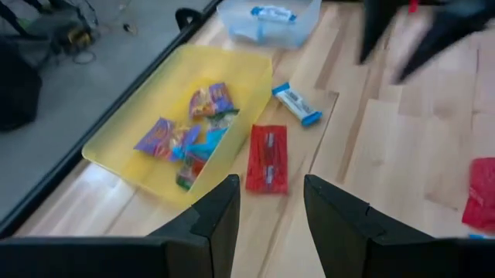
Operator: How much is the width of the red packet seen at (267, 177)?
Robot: 5.3 cm.
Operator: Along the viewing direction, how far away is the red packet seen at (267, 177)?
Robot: 33.1 cm.
